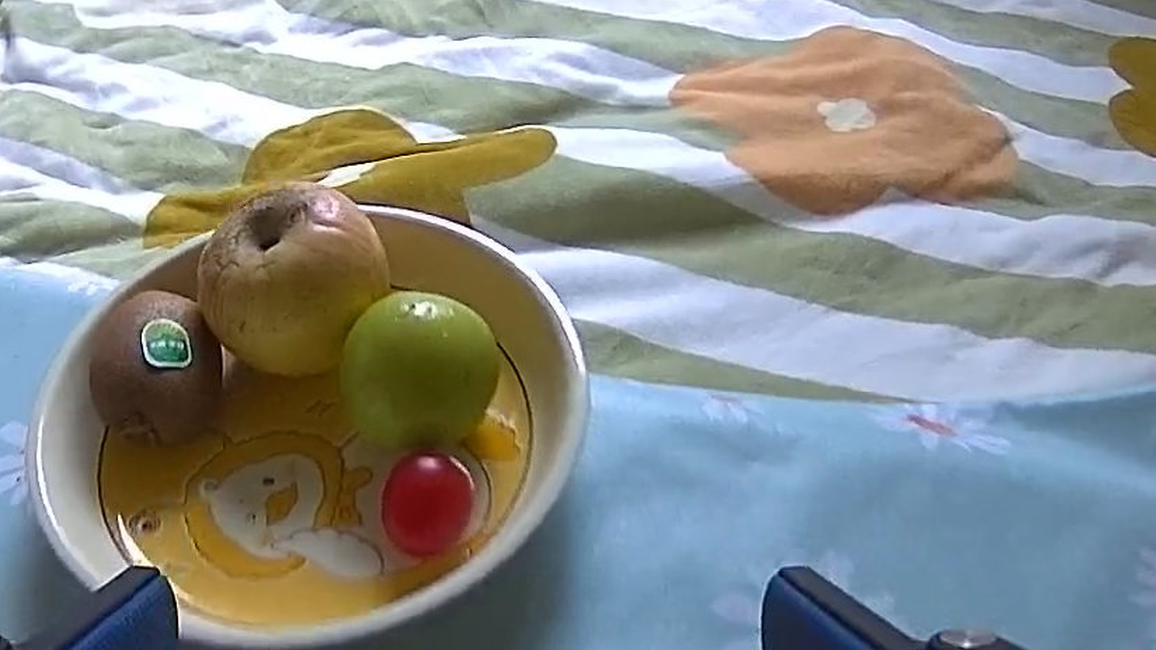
How wide should I open the fingers to get around the green apple at (420, 361)? Tell me briefly.
Around 5.3 cm, I'd say.

distance camera the brown kiwi
Tell me briefly.
Its depth is about 36.1 cm.

Which one's nearer, the white bowl or the small red tomato? Tell me briefly.
Going with the small red tomato.

Is the small red tomato small enough across to fit a 6 cm opening?
yes

How far does the green apple at (420, 361) lie from the point of view of this shot? Tell me briefly.
Looks like 34.4 cm.

